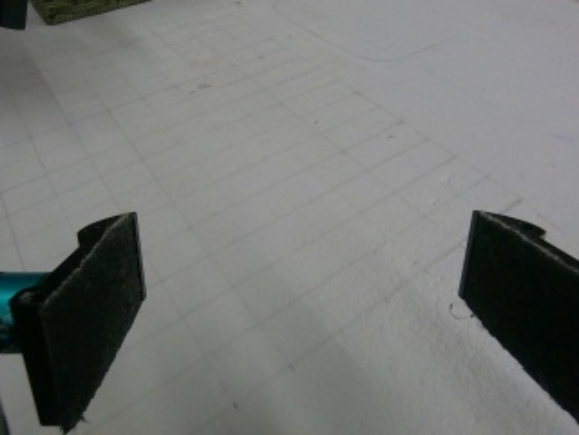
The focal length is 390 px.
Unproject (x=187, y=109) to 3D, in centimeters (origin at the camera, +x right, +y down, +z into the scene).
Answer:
(-6.5, -6.8, 24.5)

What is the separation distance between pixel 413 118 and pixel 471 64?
0.088 m

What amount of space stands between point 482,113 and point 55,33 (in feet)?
1.098

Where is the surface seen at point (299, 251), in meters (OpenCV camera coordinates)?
(0.004, 0.015, 0.176)

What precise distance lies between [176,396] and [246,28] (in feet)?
0.959

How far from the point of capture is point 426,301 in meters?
0.162

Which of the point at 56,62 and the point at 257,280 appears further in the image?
the point at 56,62

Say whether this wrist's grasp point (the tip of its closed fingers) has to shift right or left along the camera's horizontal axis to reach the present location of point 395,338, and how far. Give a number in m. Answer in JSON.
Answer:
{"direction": "right", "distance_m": 0.039}

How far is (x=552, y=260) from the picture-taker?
7.6 centimetres

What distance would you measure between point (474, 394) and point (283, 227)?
0.098 metres

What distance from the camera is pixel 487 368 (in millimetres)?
145

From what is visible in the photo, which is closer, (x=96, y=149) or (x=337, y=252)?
(x=337, y=252)

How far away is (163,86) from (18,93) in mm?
99

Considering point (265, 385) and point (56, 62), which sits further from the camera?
point (56, 62)

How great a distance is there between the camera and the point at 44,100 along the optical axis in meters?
0.248

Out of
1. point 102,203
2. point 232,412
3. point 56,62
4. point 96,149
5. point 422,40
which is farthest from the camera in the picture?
point 422,40

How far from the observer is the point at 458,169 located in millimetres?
215

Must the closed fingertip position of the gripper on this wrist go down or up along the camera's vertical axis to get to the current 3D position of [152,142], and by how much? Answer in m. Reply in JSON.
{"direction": "up", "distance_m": 0.050}

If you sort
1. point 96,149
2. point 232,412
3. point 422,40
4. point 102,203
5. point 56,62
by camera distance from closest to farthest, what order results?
point 232,412 < point 102,203 < point 96,149 < point 56,62 < point 422,40

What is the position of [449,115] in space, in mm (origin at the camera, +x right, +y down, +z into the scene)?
(98, -63, 249)

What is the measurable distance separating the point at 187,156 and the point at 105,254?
144mm

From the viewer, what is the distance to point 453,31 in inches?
12.88

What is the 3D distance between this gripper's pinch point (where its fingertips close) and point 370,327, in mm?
62

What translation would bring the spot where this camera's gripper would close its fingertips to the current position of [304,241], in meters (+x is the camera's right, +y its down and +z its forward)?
(0.006, 0.005, 0.066)

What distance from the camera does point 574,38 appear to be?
1.056 ft

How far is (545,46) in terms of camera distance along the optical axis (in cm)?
31.2

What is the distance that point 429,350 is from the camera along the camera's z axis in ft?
0.487
